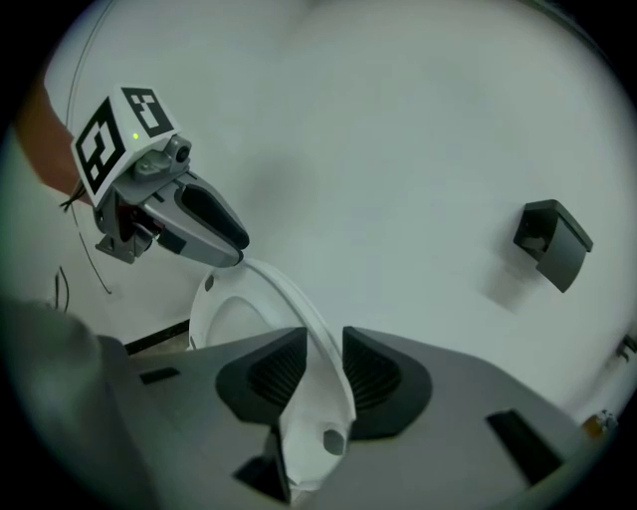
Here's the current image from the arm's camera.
Prompt: Please tell me the depth of the point at (289, 142) as seen from the camera.
Response: 37.8 centimetres

Prompt: Please tell me the depth of the point at (305, 243) as seen from the camera.
Response: 34.2 centimetres

Prompt: Please tell me the depth of the point at (455, 321) as seen from the camera.
Response: 22.9 centimetres

Prompt: Please tell me the depth of the point at (259, 166) as seen from the camera.
Response: 40.6 centimetres

Prompt: Please tell me the depth of the point at (437, 334) as seen from the camera.
Response: 24.0 centimetres

Prompt: Please tell me the depth of the point at (248, 158) as seen from the camera.
Response: 42.6 centimetres

